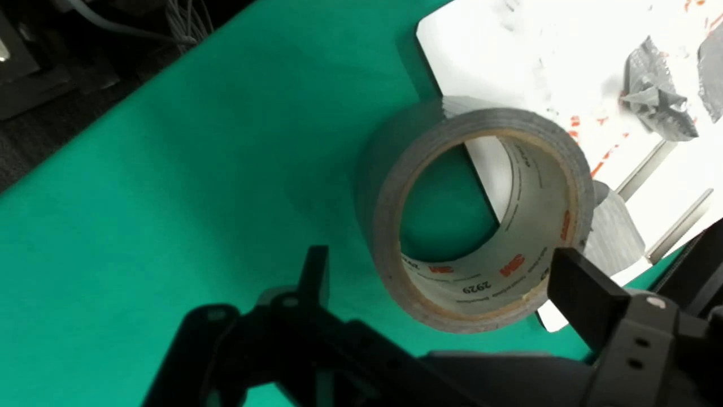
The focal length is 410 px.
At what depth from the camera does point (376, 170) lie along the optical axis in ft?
0.559

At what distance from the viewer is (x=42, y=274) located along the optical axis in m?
0.185

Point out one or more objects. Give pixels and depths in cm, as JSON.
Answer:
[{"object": "white board", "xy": [508, 51], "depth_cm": 20.0}]

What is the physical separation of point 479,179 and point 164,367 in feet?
0.565

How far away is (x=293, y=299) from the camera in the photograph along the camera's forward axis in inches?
4.53

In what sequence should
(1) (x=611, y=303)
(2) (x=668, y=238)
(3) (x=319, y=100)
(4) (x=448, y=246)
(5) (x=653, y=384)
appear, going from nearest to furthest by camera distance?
(5) (x=653, y=384)
(1) (x=611, y=303)
(3) (x=319, y=100)
(4) (x=448, y=246)
(2) (x=668, y=238)

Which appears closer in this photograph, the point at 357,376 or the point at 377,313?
the point at 357,376

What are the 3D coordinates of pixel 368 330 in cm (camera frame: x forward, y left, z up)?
(9.5, -0.1, -2.9)

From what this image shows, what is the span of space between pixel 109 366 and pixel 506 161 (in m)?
0.225

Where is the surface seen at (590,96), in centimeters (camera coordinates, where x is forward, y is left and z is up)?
(22.1, -12.1, 5.8)

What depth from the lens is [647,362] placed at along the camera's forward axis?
8.5cm

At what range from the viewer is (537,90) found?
8.32 inches

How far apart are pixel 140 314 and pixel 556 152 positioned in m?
0.200

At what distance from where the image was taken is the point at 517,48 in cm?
20.1

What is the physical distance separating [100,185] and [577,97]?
235 millimetres

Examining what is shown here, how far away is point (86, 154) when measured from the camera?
0.174 metres

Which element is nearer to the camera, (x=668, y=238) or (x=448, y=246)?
(x=448, y=246)

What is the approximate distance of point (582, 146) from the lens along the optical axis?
23.0cm
